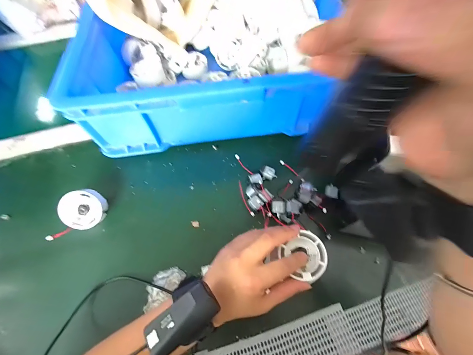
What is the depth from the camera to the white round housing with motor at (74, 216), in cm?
33.6
